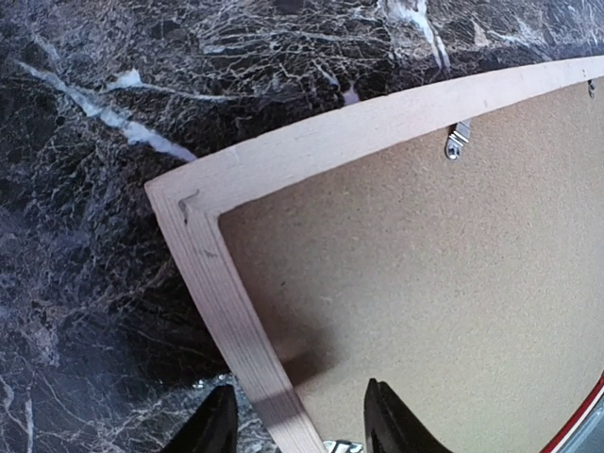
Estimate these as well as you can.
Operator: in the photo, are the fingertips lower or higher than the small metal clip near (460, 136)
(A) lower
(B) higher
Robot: A
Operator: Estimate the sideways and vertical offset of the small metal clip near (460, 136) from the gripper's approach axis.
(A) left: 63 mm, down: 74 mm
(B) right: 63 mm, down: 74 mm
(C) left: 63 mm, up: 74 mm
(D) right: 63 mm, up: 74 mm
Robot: D
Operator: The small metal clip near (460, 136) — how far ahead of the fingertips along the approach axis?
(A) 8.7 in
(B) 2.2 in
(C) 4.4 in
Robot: B
